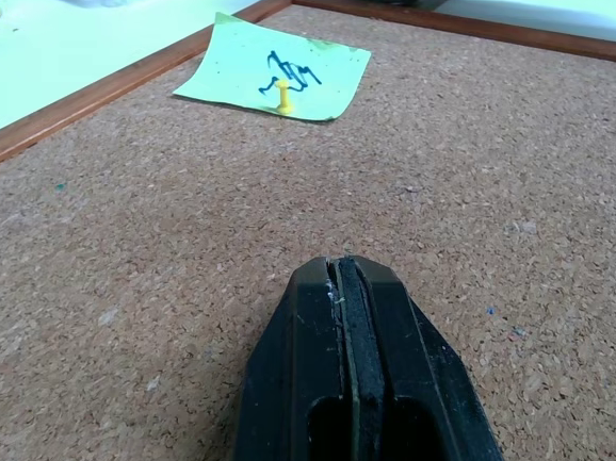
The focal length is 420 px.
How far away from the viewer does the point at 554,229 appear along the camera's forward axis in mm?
124

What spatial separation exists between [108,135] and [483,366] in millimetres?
155

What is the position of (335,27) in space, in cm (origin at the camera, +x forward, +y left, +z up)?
(24.3, -1.6, 11.7)

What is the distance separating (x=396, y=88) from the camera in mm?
187

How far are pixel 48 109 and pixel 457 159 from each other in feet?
0.55

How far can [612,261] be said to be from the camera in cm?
11.5

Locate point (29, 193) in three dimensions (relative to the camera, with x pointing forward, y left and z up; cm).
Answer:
(14.1, 9.6, 1.3)

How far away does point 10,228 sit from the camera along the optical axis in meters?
0.13

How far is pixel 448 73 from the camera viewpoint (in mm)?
197

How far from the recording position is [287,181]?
0.468 feet

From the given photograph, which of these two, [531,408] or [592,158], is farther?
[592,158]

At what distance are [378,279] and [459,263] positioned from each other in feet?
0.14

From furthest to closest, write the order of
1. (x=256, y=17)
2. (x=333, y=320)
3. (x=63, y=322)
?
1. (x=256, y=17)
2. (x=63, y=322)
3. (x=333, y=320)

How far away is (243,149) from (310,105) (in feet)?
0.13

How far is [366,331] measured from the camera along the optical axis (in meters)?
0.07

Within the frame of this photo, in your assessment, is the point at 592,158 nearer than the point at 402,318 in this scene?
No

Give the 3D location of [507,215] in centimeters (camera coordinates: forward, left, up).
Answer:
(12.9, -6.1, 0.5)

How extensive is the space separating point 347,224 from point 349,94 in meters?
0.08

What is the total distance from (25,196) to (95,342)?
0.07m

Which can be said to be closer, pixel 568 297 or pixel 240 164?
pixel 568 297

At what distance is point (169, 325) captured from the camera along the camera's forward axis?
104 millimetres

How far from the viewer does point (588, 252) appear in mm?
117

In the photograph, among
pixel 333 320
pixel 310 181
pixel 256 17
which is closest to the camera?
pixel 333 320
